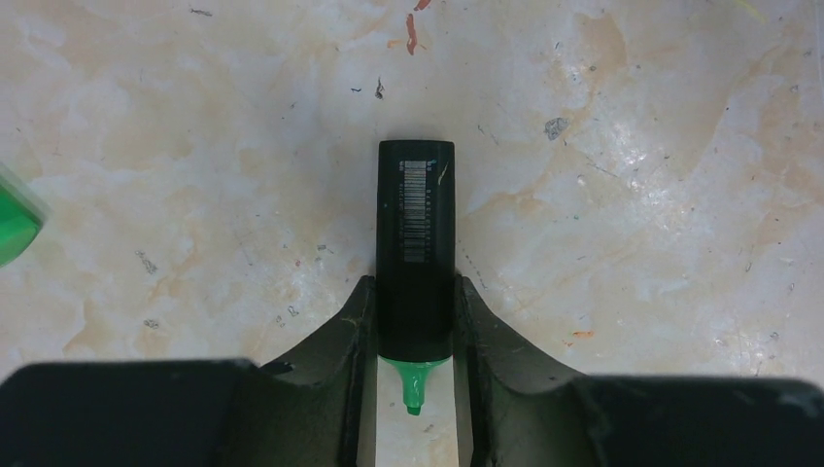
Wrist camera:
How wide is the thick black-barrelled marker, for grasping purposes (inches)? Round it. 1
Give me the direct distance from the thick black-barrelled marker seen at [416, 162] to the green cap seen at [413, 370]. Report lengths in inches. Round it. 3
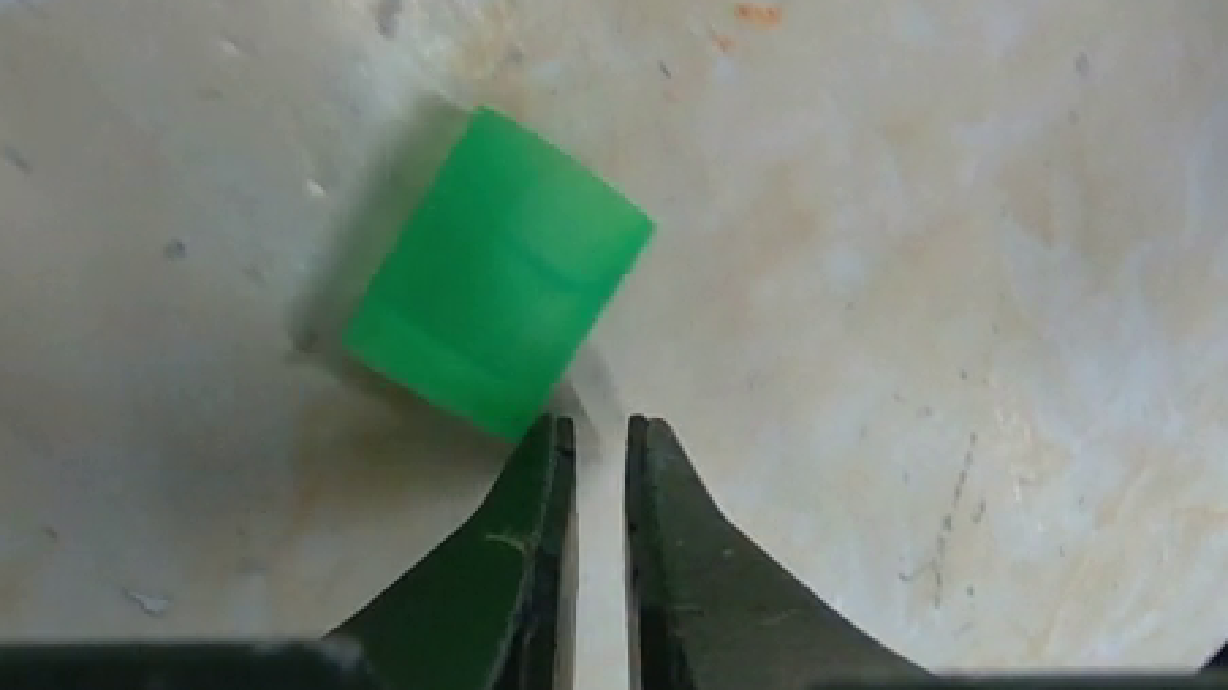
How wide is the green cap, for grasping purposes (inches)? Round it. 1
